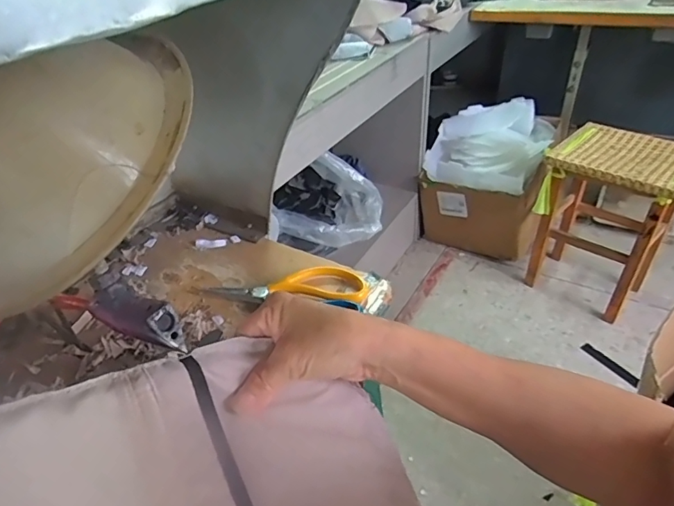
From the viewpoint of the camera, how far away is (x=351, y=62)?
1.263m

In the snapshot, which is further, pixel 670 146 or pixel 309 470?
pixel 670 146

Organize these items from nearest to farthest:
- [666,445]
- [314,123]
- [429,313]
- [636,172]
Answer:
[666,445] → [314,123] → [636,172] → [429,313]

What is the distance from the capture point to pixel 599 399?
32.5cm

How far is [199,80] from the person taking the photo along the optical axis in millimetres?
523

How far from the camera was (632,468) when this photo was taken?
0.310 meters

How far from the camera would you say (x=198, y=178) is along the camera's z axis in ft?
2.108

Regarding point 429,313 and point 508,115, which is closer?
point 429,313

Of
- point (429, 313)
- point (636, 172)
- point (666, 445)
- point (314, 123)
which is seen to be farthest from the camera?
point (429, 313)

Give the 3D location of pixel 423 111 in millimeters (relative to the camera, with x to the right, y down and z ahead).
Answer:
(287, -477, 1642)

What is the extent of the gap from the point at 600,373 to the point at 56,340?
4.689ft

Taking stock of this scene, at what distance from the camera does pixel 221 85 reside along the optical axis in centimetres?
51.8

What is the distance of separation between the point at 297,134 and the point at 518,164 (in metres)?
0.931

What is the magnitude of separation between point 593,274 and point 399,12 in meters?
1.068

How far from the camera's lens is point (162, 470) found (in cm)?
28.2

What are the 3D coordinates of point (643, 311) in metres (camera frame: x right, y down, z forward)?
(0.975, 0.185, 1.603)

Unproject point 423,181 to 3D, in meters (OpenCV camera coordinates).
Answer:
(0.311, -0.260, 1.777)

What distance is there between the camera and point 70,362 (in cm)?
45.3

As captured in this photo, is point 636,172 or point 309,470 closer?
point 309,470

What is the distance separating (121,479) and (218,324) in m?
0.228

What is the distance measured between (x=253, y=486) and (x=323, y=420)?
0.066 m

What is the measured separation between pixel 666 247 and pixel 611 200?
0.837ft

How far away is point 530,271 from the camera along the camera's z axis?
172.9 centimetres
